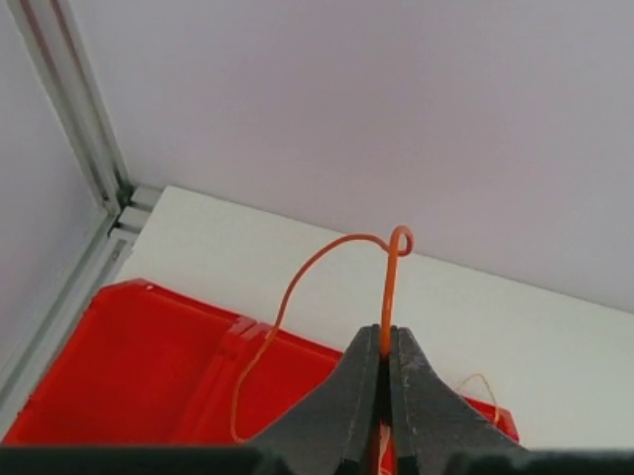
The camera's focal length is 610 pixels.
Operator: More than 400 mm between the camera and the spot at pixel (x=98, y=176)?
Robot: Yes.
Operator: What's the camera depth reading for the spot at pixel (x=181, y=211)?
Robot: Roughly 660 mm.
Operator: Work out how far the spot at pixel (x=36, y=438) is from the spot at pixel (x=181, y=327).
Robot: Close to 148 mm.
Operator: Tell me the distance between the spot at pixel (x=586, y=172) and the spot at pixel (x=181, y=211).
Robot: Best guess: 402 mm.
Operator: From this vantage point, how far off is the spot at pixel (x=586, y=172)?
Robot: Its depth is about 481 mm.
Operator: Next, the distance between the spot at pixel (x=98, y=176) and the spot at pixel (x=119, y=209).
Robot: Around 41 mm.
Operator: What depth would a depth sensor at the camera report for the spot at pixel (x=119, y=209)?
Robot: I'd say 685 mm.
